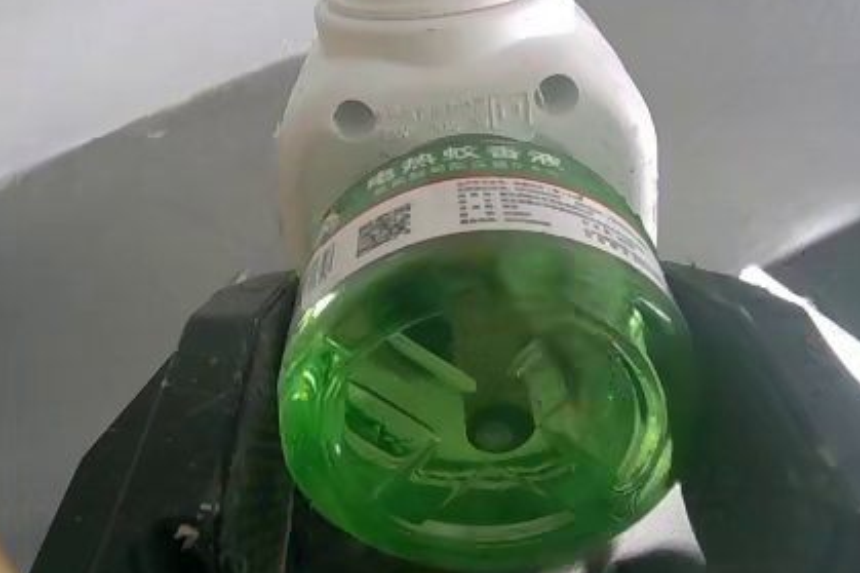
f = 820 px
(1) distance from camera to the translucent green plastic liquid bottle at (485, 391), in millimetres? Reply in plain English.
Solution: Seen from the camera, the translucent green plastic liquid bottle at (485, 391) lies at a depth of 79 millimetres.
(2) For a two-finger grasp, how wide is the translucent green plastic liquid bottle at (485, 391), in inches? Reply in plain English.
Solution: To fit around the translucent green plastic liquid bottle at (485, 391), the fingers should spread 1.5 inches.
